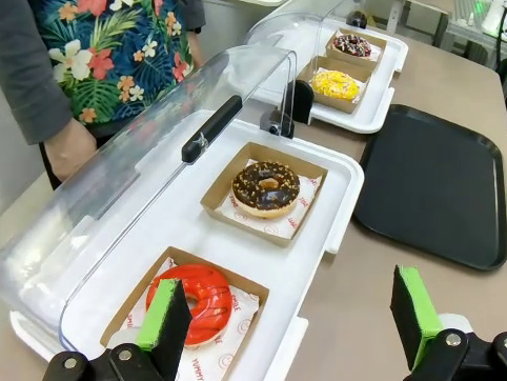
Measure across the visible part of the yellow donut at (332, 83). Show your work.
Real size ≈ 9.3 cm
Opposite edges: (313, 79), (359, 90)
Size in pixels = √((359 - 313)² + (90 - 79)²) = 47 px
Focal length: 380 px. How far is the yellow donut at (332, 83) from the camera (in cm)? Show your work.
Depth = focal length × real size / size in pixels = 380 × 9.3 / 47 = 75.2 cm
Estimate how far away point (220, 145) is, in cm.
61.1
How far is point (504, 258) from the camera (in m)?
0.479
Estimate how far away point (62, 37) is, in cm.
47.9
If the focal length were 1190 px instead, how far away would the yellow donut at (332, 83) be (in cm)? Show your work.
Depth = focal length × real size / size in pixels = 1190 × 9.3 / 47 = 235.5 cm
